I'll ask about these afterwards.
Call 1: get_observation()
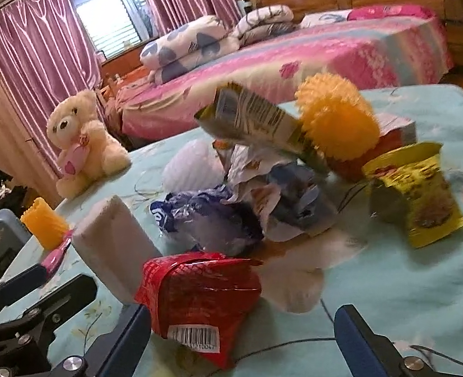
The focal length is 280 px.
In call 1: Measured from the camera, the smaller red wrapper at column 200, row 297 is 122 mm away.
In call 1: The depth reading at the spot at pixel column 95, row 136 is 453 mm.
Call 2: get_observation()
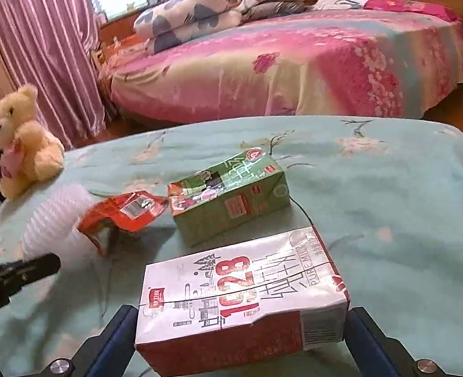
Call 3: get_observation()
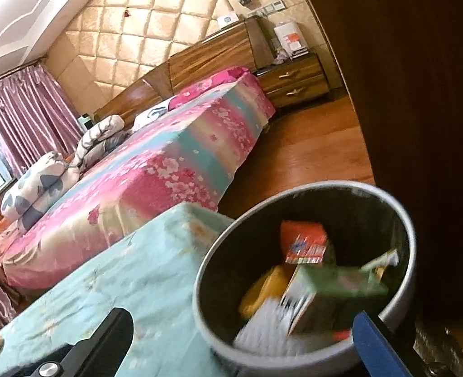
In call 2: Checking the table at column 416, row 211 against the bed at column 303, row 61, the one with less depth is the table.
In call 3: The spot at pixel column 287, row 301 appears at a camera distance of 180 mm.
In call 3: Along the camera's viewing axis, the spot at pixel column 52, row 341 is 309 mm out.
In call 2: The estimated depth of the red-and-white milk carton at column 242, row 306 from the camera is 89 mm.
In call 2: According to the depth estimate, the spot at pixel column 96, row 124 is 2062 mm from the camera.
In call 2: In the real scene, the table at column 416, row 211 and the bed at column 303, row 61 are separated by 463 mm, point to point.
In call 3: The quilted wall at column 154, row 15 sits 2141 mm from the camera.
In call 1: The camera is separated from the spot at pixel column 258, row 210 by 160 mm.
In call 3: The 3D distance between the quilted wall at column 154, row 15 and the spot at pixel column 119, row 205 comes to 2204 mm.
